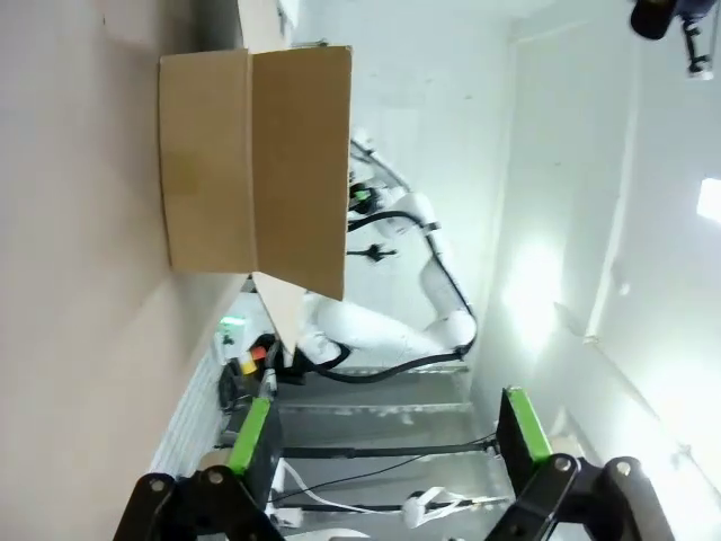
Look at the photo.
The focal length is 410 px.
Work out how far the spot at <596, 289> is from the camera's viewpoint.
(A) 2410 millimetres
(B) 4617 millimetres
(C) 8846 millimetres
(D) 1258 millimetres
A
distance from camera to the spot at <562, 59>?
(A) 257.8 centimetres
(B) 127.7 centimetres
A
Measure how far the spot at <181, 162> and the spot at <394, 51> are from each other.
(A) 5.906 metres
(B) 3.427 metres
B
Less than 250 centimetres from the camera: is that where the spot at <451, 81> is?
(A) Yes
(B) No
B
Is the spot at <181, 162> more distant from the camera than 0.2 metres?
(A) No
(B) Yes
B
